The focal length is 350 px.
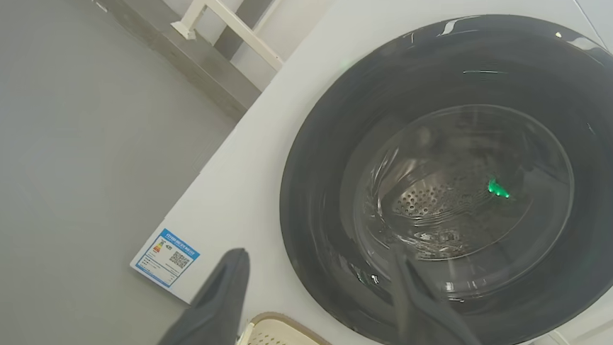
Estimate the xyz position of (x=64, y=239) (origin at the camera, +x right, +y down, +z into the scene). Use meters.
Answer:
(-0.400, 0.112, 0.583)

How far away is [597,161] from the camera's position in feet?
1.319

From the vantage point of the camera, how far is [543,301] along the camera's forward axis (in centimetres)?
48.0

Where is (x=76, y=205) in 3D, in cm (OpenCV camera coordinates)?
(-41.6, 6.0, 64.8)

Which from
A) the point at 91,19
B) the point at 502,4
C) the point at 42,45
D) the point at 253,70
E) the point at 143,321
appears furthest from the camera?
the point at 253,70

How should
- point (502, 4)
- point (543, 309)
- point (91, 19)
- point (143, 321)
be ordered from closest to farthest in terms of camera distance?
point (502, 4) → point (543, 309) → point (143, 321) → point (91, 19)

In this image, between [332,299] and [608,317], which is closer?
[332,299]

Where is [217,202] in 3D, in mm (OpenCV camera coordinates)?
(-129, 45, 519)

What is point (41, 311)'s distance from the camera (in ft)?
1.579

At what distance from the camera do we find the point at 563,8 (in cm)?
37.5

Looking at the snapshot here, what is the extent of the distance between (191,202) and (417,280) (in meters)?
0.484

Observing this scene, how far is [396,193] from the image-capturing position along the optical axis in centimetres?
51.3

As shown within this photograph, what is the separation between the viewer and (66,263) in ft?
1.827

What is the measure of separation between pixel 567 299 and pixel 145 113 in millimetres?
1032

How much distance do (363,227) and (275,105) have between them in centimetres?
21.6

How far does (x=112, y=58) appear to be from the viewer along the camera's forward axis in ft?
3.560

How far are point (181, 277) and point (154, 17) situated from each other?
1057mm

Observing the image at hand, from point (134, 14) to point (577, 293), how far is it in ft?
4.682

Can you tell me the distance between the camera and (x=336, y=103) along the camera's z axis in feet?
1.361

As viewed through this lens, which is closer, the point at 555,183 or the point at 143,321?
the point at 555,183

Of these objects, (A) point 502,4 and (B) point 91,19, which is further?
(B) point 91,19

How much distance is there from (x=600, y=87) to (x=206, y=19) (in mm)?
1331

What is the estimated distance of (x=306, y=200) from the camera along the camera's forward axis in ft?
1.537
